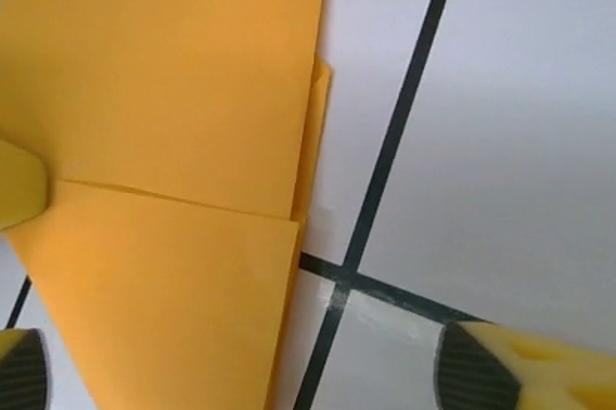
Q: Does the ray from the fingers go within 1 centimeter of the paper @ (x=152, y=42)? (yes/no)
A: no
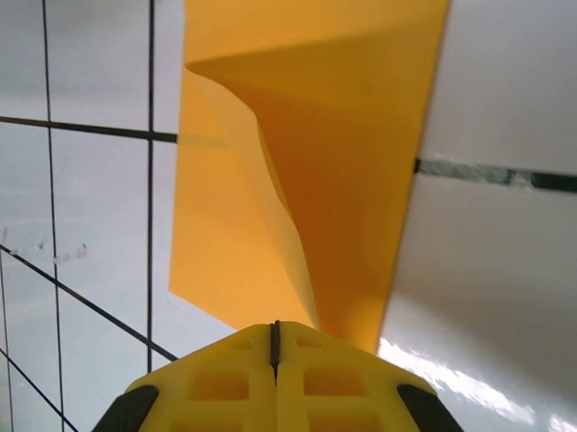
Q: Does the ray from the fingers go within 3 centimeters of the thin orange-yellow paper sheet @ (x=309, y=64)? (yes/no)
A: no
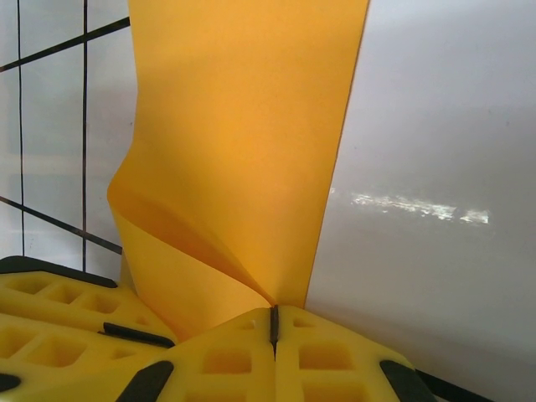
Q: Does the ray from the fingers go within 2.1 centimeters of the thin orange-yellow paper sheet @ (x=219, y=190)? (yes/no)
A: no
